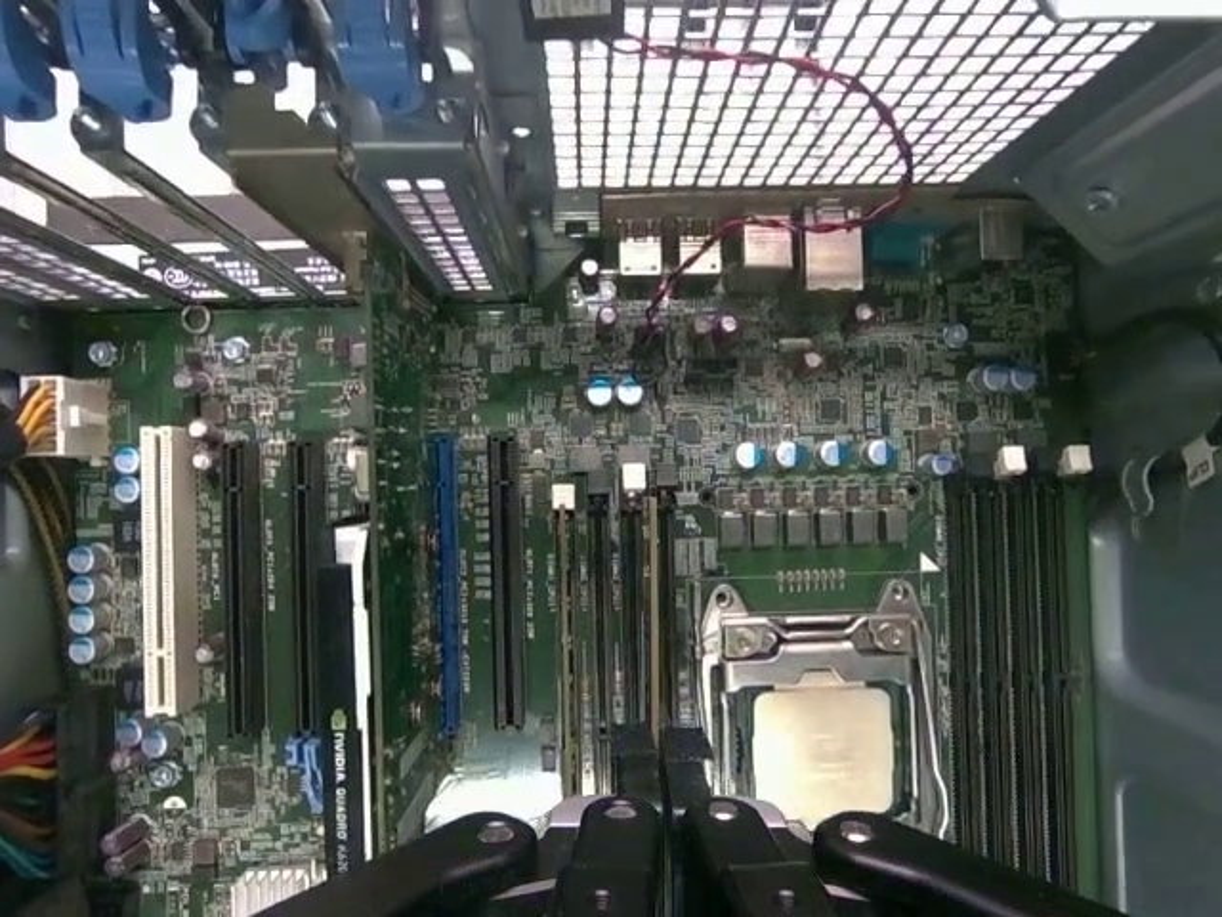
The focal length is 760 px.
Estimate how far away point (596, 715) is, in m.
0.235
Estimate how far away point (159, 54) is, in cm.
12.1
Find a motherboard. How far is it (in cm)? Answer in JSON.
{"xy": [802, 383], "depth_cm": 24.1}
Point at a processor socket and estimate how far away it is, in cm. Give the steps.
Location: (825, 734)
Endpoints: (703, 713), (930, 708)
Span in pixels = √((930 - 703)² + (713 - 708)²) = 227 px
True span ≈ 7.2 cm
Distance = focal length · true span / span in pixels = 760 · 7.2 / 227 = 24.1 cm
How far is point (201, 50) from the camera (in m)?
0.126
